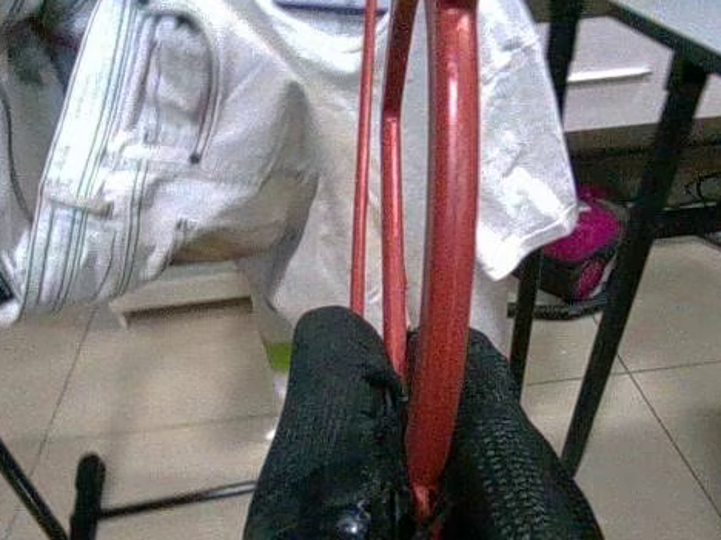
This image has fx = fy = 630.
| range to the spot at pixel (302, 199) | 51.9 cm |
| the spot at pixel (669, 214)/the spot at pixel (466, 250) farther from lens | the spot at pixel (669, 214) |
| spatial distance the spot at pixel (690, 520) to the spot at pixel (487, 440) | 101.4 cm |
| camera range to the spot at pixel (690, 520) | 89.5 cm |
